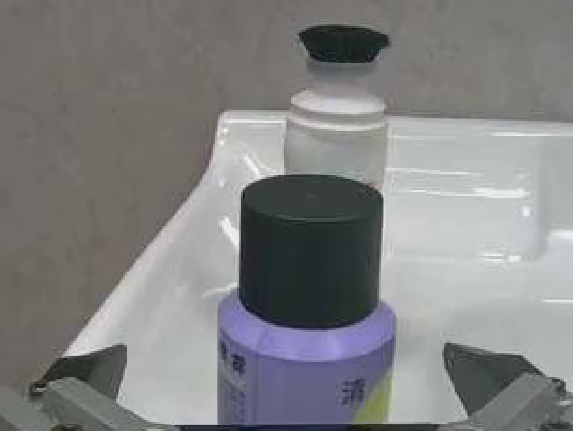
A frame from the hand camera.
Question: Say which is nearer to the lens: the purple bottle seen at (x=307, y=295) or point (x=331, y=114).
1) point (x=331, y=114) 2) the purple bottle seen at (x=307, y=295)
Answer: 2)

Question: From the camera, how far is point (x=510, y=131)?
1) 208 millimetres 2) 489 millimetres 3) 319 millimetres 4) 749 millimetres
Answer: 2)

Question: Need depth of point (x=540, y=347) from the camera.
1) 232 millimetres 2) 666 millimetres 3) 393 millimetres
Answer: 3)

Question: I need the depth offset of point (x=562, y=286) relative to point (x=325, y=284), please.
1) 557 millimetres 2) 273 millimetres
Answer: 2)

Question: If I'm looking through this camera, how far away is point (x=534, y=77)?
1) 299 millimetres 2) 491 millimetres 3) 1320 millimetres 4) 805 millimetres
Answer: 2)

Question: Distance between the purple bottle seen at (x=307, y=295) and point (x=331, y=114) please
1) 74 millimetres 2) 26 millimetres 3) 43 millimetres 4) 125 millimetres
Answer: 4)

